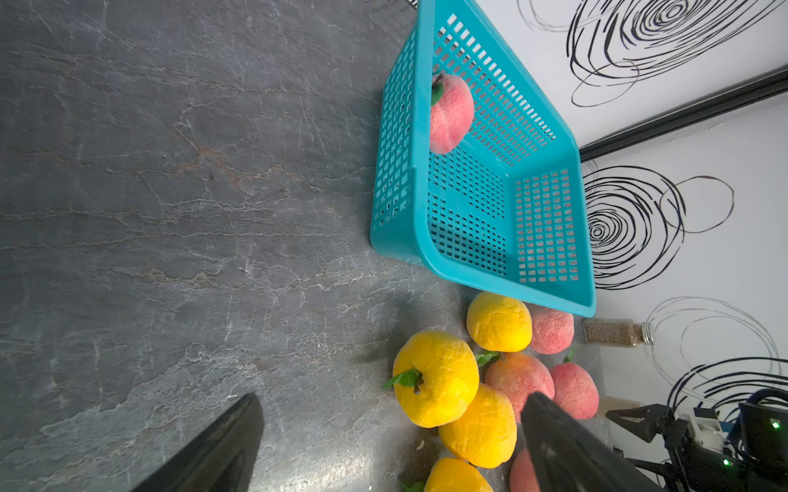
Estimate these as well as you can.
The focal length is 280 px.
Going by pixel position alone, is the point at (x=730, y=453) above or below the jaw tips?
below
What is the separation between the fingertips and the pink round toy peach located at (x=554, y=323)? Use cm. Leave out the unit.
38.8
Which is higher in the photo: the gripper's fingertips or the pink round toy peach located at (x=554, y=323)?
the pink round toy peach located at (x=554, y=323)
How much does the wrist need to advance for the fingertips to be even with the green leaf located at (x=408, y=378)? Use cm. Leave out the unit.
10.3
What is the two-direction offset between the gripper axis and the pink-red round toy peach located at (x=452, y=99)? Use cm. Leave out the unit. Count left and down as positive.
(-6.4, -8.8)
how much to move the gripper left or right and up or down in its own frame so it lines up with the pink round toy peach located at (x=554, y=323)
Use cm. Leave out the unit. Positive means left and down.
(-23.6, 18.3)
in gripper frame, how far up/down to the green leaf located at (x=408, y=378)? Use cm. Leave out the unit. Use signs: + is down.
11.3
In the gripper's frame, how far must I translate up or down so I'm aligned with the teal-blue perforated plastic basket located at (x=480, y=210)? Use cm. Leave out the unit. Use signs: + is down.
5.1
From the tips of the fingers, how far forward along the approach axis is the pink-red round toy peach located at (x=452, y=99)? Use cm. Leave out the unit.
25.9
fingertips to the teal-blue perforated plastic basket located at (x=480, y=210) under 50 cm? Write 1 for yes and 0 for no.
1
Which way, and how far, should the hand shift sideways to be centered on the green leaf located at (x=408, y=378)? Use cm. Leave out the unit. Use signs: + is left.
-1.5
